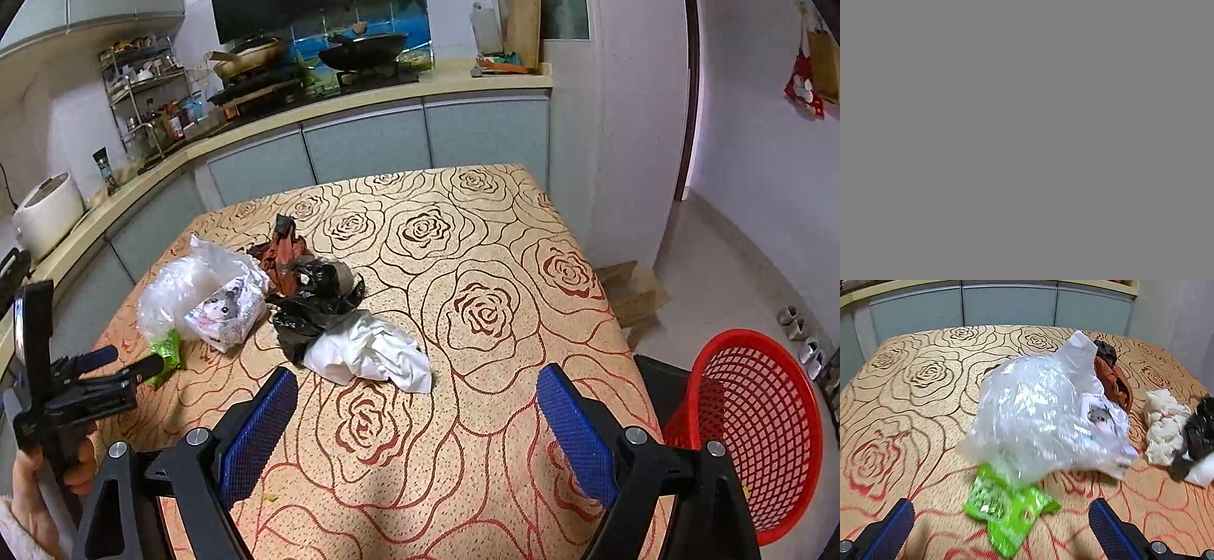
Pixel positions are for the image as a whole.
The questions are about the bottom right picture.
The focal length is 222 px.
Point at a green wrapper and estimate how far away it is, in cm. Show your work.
Location: (1008, 518)
Edge pixels: (975, 478), (1030, 531)
Size in pixels = √((1030 - 975)² + (531 - 478)²) = 76 px
Real size ≈ 4.8 cm
Distance from the camera = focal length × real size / size in pixels = 222 × 4.8 / 76 = 14.0 cm
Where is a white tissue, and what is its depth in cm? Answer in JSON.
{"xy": [1165, 424], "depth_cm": 17.1}
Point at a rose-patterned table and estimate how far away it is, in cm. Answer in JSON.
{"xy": [893, 418], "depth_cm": 21.5}
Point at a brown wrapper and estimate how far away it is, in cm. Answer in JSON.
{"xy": [1115, 375], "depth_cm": 20.0}
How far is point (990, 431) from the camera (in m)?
0.117
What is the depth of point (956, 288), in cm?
63.9
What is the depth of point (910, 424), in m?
0.208
